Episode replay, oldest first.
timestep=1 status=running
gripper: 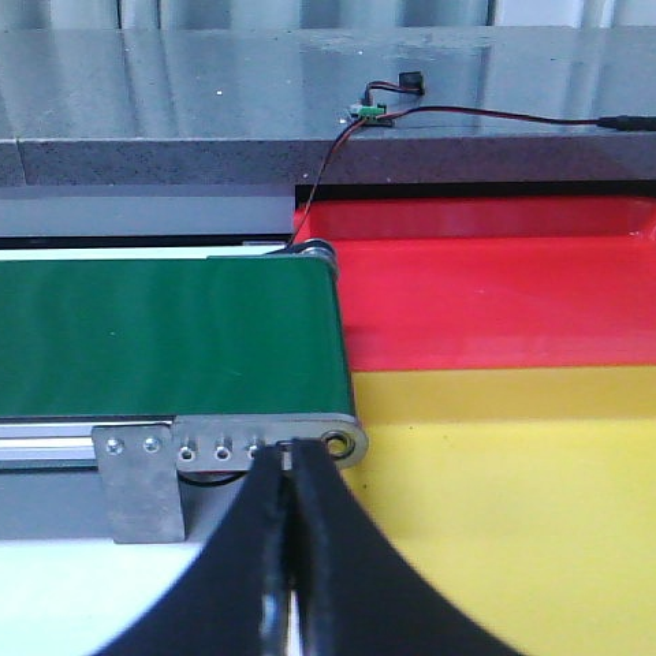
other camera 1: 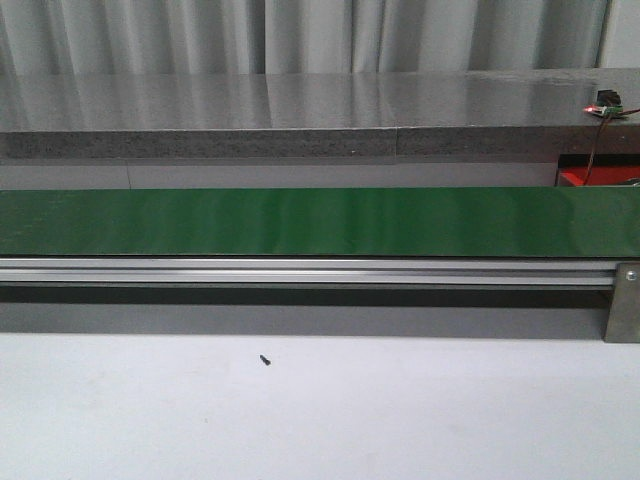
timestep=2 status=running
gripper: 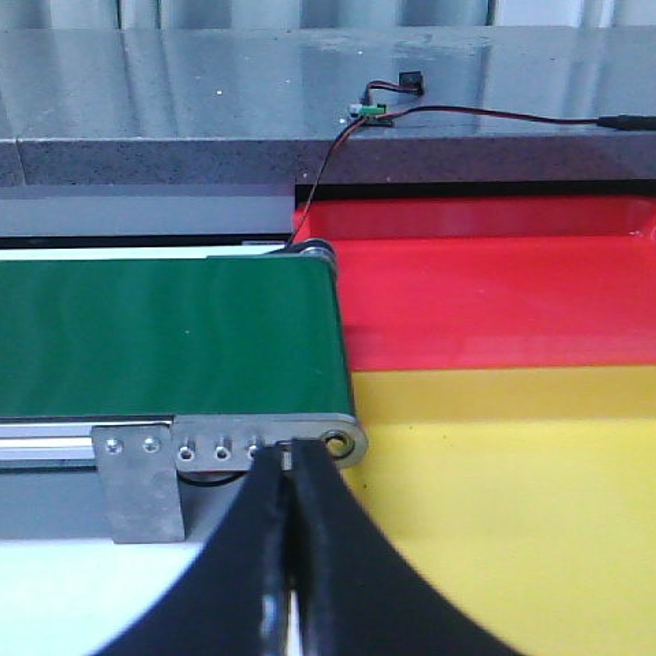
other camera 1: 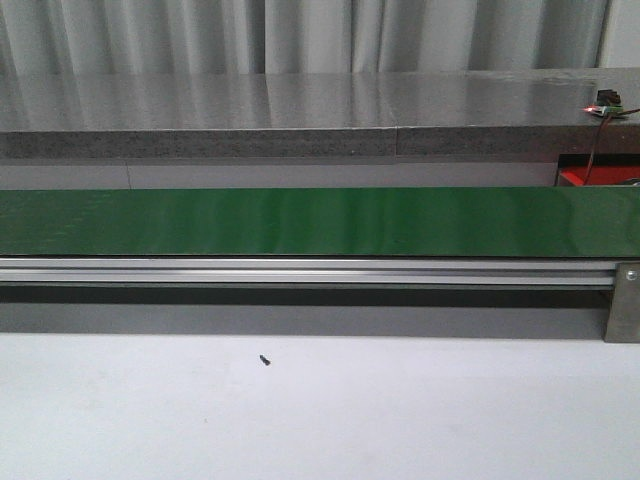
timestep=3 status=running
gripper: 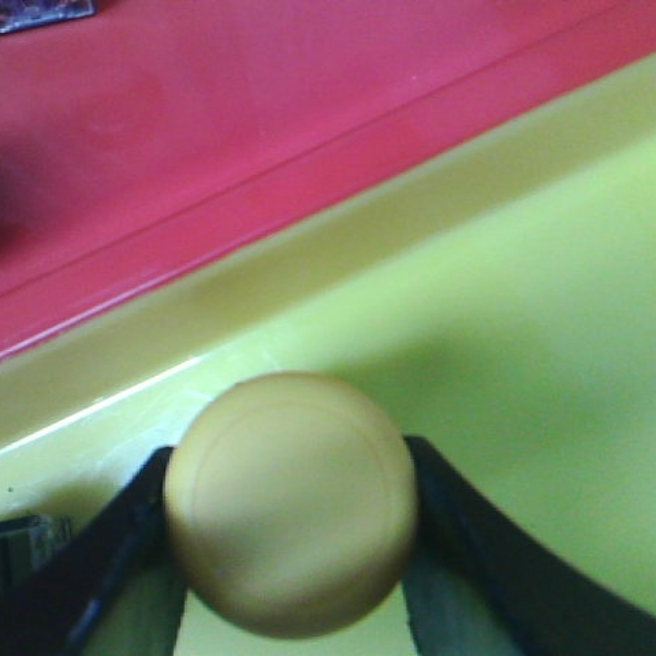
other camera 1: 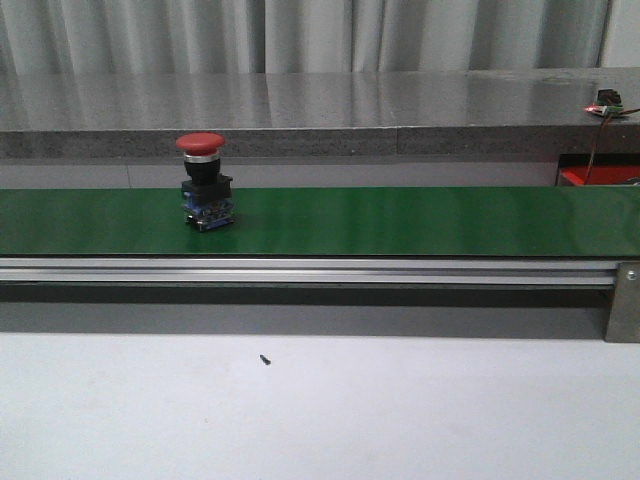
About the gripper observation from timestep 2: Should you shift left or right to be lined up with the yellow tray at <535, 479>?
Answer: right
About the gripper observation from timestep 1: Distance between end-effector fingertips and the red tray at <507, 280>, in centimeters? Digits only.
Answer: 44.7
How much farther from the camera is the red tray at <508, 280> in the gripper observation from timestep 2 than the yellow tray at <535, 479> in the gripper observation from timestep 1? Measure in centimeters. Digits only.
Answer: 18.3
